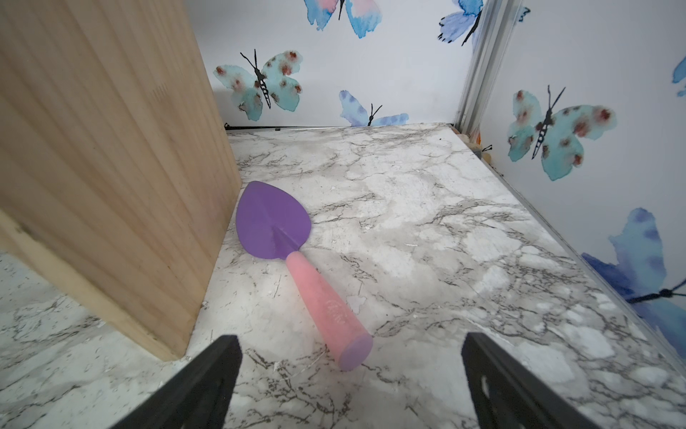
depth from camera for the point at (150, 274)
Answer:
approximately 0.14 metres
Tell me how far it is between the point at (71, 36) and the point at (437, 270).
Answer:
approximately 0.27 metres
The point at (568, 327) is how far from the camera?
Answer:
approximately 0.19 metres
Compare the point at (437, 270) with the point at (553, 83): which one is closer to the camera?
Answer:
the point at (437, 270)
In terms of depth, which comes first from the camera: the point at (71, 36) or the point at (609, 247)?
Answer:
the point at (71, 36)
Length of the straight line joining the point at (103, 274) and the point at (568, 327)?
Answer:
approximately 0.30 metres
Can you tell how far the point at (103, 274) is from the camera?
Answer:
approximately 0.11 metres
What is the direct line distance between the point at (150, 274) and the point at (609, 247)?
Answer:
approximately 0.42 metres
